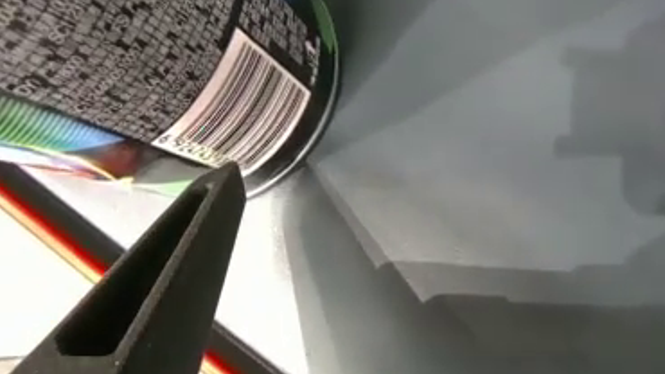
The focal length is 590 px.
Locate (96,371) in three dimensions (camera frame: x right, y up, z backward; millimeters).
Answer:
(-29, -23, -77)

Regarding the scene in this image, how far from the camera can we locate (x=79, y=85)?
0.289 ft

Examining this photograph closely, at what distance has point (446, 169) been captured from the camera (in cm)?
13.1

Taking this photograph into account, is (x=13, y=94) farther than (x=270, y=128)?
No

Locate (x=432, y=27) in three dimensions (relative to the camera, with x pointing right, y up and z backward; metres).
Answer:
(0.024, 0.037, -0.136)

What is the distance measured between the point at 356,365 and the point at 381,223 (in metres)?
0.033

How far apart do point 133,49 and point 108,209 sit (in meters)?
0.089

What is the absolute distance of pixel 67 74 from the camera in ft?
0.280

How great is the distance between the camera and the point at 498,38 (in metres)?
0.130

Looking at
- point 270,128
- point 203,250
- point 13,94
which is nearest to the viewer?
point 13,94

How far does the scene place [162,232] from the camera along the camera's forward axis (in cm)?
10.3

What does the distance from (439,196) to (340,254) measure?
27mm

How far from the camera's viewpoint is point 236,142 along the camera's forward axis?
0.400ft

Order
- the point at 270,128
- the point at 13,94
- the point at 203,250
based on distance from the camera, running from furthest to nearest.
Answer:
the point at 270,128
the point at 203,250
the point at 13,94

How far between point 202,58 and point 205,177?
2.6cm

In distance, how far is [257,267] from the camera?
14.6 cm

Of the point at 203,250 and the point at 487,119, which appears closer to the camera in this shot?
the point at 203,250

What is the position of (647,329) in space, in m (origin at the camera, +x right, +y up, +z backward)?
(0.066, -0.030, -0.113)

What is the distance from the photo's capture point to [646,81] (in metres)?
0.119

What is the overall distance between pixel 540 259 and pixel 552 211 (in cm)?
1.1

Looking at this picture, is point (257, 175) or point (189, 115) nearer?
point (189, 115)

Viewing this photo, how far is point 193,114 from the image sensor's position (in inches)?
4.24

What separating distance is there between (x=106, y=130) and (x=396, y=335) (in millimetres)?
73
